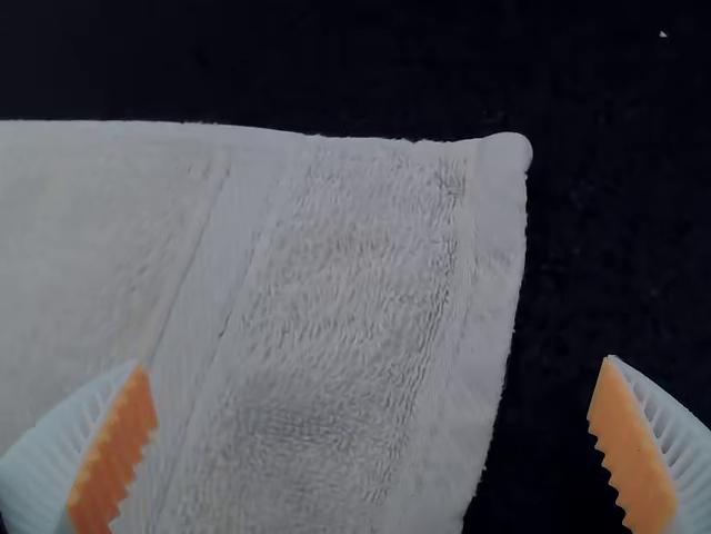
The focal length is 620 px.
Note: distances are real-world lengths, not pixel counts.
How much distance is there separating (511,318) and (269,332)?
2.22 inches

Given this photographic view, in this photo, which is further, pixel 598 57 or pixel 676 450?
pixel 598 57

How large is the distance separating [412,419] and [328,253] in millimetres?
46

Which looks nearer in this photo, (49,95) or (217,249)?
(217,249)

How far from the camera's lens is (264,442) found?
0.438ft

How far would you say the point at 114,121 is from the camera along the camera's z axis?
189mm

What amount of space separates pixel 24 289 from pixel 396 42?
0.460 ft

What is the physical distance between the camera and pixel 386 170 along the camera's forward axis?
0.513 feet

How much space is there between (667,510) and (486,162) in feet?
0.321

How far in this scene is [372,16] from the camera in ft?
0.602

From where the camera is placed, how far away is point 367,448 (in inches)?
5.07

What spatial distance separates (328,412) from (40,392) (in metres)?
0.087

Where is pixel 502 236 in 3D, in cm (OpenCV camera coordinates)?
(3.3, -1.0, 14.2)

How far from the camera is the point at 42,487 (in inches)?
3.22

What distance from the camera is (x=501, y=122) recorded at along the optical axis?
0.157 meters

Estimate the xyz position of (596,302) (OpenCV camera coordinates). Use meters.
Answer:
(0.053, 0.005, 0.132)

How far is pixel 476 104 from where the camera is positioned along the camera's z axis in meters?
0.161

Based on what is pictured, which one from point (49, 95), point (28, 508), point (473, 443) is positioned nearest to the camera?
point (28, 508)

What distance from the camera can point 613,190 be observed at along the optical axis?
142 millimetres

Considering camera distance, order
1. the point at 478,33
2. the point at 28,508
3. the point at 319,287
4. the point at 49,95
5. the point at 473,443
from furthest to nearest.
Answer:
the point at 49,95 > the point at 478,33 > the point at 319,287 > the point at 473,443 > the point at 28,508

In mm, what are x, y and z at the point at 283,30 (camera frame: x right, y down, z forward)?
(-27, -83, 189)
